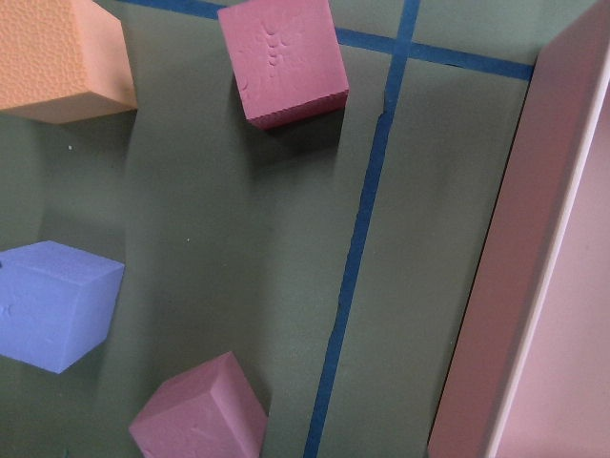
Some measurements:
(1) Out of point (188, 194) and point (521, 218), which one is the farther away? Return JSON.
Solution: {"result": "point (188, 194)"}
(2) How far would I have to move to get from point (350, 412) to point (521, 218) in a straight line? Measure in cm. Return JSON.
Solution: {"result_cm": 18.3}
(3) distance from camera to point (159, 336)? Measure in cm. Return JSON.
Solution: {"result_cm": 32.5}
